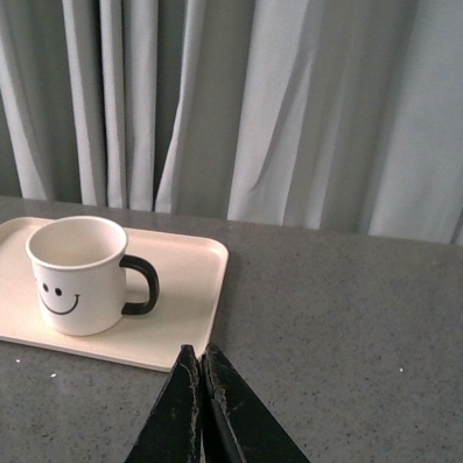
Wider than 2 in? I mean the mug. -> Yes
